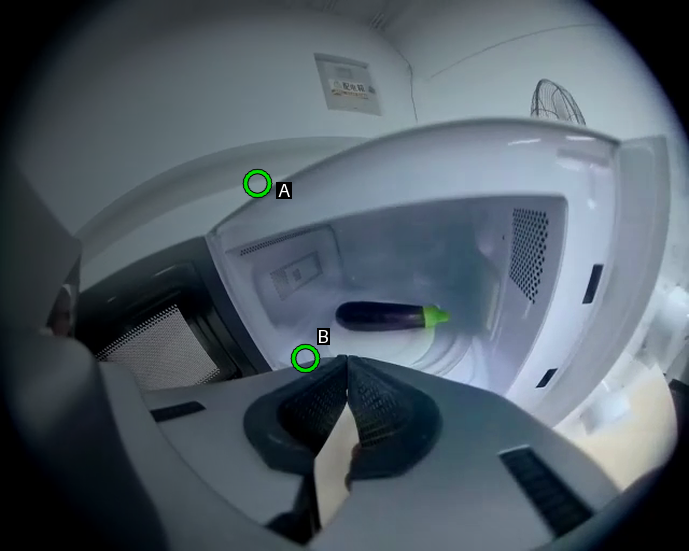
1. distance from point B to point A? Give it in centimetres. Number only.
98.9
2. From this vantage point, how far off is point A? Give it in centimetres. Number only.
79.9
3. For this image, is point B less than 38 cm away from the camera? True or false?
True
